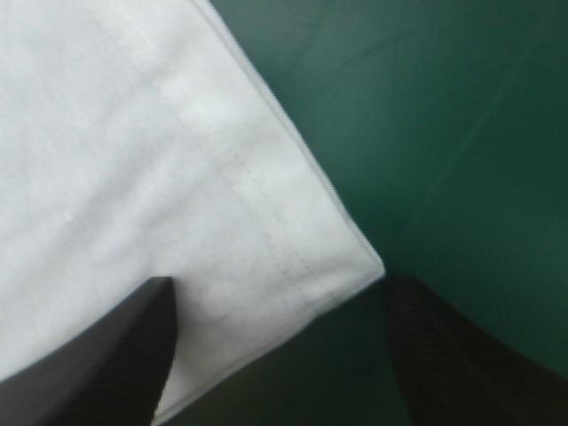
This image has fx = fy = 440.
[request] Is the separation between the spot at pixel (477,234) and the camera under 300 mm? Answer yes or no.
[reply] Yes
[request] Straight-line distance, the spot at pixel (311,356) to the spot at pixel (560,161)? A rough figure will do. Reply in plain English.
[reply] As the crow flies, the spot at pixel (311,356) to the spot at pixel (560,161) is 88 mm.
[request] What's the 3D distance the spot at pixel (44,244) to the spot at pixel (356,265)? A rough figure will do. Reply in plain English.
[reply] The distance separating the spot at pixel (44,244) and the spot at pixel (356,265) is roughly 83 mm.
[request] What depth would a depth sensor at the camera report for the spot at pixel (44,244)? A rough figure will do. Reply in plain English.
[reply] The camera is separated from the spot at pixel (44,244) by 114 mm.
[request] how about the spot at pixel (42,153), is it farther than 54 mm from the camera
Answer yes or no.
[reply] Yes
